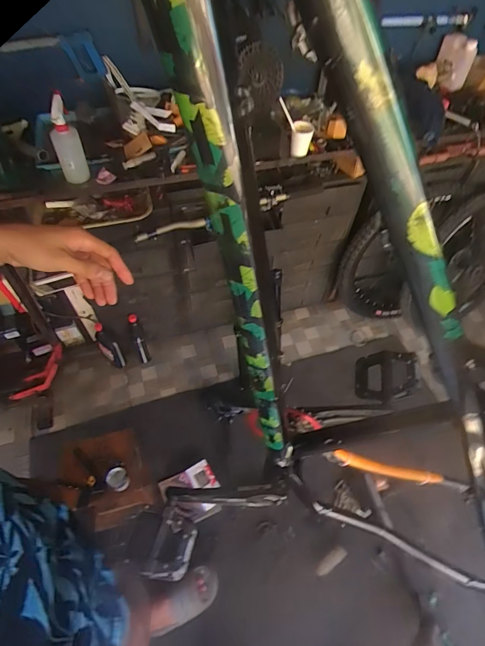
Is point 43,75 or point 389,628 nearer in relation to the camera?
point 43,75

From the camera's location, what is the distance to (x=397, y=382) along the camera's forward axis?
67.1 centimetres

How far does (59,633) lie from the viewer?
0.33 meters

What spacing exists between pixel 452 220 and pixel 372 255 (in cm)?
36.8

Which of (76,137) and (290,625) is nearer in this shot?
(76,137)

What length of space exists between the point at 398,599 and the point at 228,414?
862 millimetres

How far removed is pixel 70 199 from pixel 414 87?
121.1 cm

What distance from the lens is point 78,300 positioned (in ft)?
5.18

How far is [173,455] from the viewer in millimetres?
1600

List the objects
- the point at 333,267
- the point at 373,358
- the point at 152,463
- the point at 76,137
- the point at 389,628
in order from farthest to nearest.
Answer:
the point at 333,267 > the point at 152,463 > the point at 389,628 > the point at 76,137 > the point at 373,358

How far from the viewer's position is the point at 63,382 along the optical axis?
1.71 m

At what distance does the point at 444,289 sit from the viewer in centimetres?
32.2

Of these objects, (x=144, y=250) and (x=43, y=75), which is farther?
(x=144, y=250)

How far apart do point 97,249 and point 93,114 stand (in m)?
0.94

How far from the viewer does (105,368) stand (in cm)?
176.7

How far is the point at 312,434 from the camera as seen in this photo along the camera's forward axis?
1.928ft

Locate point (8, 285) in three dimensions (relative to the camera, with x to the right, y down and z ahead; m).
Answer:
(-0.826, -0.134, 1.377)

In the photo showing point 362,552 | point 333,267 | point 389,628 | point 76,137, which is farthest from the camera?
point 333,267

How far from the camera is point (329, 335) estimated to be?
2.02 metres

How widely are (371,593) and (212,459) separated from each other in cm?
71.5

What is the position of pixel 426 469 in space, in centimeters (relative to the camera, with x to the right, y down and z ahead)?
(36.3, 28.8, 76.9)

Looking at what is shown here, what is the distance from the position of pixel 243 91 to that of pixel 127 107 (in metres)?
1.06

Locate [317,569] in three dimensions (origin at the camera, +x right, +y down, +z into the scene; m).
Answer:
(0.270, 0.881, 1.394)
